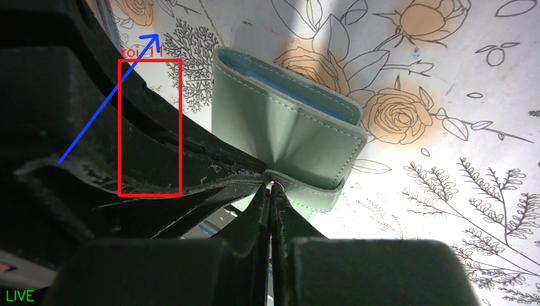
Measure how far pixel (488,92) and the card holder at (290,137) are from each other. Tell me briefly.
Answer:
7.5cm
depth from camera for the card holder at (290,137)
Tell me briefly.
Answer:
The depth is 12.7cm.
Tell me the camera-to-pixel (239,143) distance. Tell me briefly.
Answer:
It's about 14.7cm away.
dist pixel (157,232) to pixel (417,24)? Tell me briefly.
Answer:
Best guess: 12.0cm.
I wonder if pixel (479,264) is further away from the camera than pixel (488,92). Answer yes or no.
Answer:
Yes.
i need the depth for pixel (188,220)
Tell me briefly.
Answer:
About 12.9cm.
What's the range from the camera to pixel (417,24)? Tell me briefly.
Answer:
Looks like 9.1cm.
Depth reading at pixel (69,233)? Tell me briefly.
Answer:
It's roughly 6.0cm from the lens.
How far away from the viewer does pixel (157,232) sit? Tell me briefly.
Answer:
About 10.7cm from the camera.
